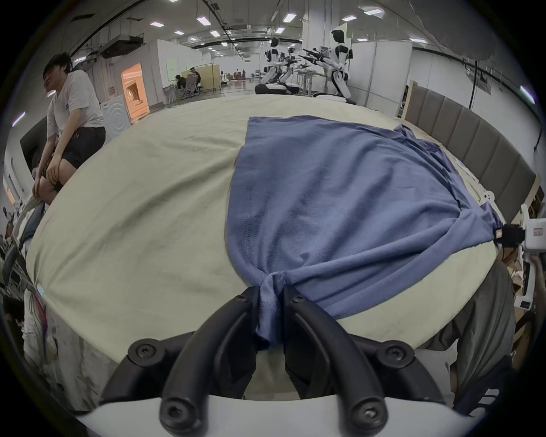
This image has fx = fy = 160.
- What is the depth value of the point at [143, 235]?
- Roughly 12.8 cm.
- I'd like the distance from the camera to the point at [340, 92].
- Estimated at 191.5 cm.
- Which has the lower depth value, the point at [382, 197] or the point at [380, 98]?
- The closer one is the point at [382, 197].
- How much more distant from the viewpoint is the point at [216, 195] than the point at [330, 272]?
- 5.5 cm.
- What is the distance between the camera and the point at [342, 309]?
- It's roughly 9.5 cm from the lens.
